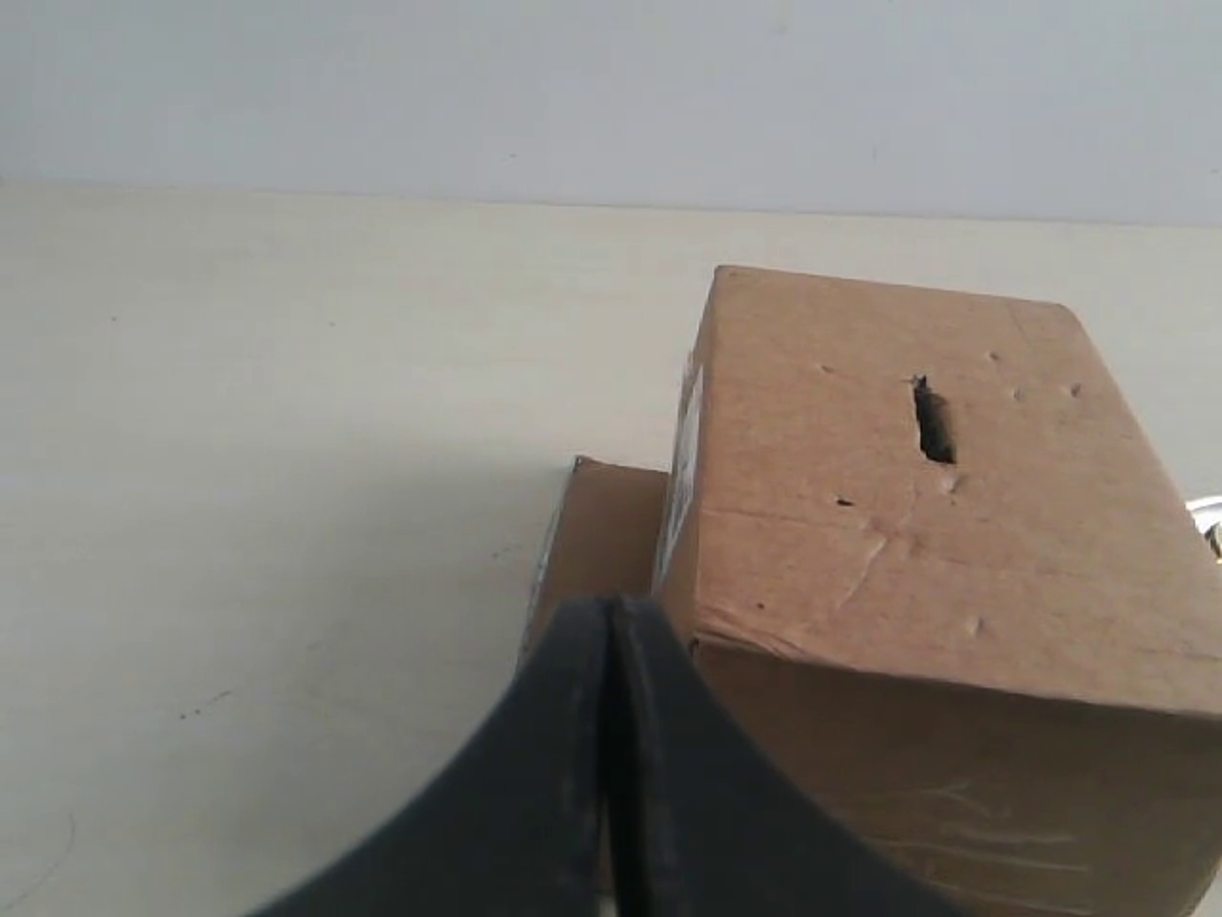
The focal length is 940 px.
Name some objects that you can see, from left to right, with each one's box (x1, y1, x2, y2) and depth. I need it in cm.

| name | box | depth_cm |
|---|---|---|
| brown cardboard box | [523, 457, 668, 657] | 38.4 |
| brown cardboard box | [655, 267, 1222, 917] | 23.9 |

